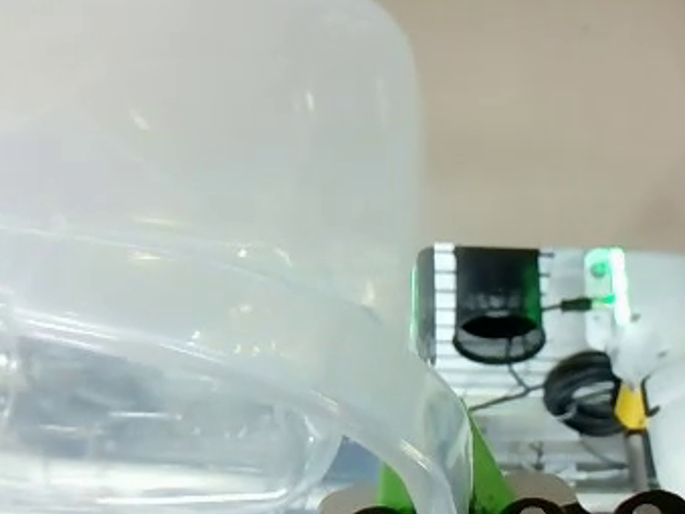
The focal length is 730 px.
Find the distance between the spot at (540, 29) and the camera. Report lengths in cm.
32.3 cm
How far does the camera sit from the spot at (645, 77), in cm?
33.5 cm
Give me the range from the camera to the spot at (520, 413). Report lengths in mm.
887 mm
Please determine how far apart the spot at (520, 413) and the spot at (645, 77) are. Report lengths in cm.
62.7 cm
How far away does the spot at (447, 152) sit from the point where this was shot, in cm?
38.9 cm
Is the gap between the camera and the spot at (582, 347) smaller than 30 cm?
no
